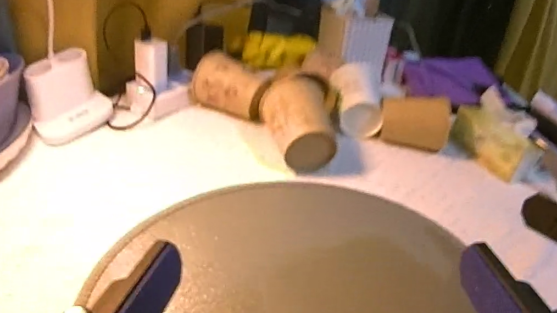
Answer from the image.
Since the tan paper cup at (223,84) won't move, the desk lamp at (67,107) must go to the right in the image to meet it.
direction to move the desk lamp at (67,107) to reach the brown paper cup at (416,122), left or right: right
